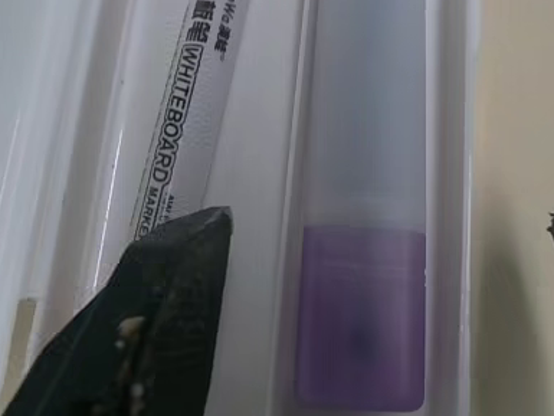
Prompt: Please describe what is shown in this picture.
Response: A dark gripper finger is positioned over a pale, translucent container holding a whiteboard marker, beside a smooth, elongated object that is partly purple and partly greyish and translucent.

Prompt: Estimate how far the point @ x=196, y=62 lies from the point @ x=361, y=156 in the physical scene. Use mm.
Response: ~44 millimeters

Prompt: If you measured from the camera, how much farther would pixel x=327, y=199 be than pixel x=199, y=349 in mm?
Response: ~29 millimeters

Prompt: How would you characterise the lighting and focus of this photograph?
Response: The lighting is rather dim and the image is somewhat soft, although the large printed lettering remains legible.

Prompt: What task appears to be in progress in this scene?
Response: The gripper appears to be reaching towards items in a container, possibly to pick one up or put one down.

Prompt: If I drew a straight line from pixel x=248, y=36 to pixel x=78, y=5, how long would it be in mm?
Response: ~41 millimeters

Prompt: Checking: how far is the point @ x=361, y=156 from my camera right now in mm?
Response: ~120 millimeters

